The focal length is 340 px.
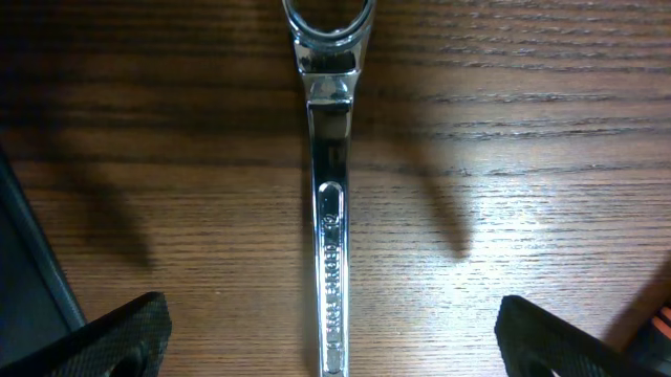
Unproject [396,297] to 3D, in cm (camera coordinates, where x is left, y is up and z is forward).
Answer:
(-2.2, -3.8, 11.6)

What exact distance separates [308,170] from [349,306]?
0.174 ft

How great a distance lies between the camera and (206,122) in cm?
8.8

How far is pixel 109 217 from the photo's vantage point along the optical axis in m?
0.100

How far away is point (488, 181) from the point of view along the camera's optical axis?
9.7 cm

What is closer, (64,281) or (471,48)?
(471,48)

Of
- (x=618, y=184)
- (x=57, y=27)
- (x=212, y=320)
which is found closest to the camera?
(x=57, y=27)

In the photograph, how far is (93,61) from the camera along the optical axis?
0.265 ft

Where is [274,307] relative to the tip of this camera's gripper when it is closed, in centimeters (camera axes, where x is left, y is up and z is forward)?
(2.0, -0.7, 2.2)

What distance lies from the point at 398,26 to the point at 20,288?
12.7 cm

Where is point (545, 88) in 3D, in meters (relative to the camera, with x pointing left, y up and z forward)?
(-0.054, 0.025, 0.086)

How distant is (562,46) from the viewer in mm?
81

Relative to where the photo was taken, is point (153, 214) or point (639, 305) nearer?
point (153, 214)

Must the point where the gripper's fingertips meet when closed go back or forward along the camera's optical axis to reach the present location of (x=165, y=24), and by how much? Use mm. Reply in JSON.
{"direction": "back", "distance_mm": 17}

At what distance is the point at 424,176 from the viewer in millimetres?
96

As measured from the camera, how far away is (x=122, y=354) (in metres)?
0.075

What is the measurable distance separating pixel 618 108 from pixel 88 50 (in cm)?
13.4

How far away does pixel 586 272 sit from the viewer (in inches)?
4.46

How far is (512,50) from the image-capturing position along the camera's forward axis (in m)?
0.082

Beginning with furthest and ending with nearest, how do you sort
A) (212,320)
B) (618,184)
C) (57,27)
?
(212,320), (618,184), (57,27)

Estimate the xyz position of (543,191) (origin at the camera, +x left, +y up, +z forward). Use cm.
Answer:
(-6.2, -0.1, 9.9)

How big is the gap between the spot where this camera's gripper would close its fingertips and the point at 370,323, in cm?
3.3

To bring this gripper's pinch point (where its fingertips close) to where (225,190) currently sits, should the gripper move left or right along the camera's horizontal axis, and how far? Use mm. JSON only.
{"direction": "left", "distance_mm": 30}

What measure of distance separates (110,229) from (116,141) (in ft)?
0.096

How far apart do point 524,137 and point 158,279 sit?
0.119 metres

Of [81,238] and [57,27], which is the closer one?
[57,27]
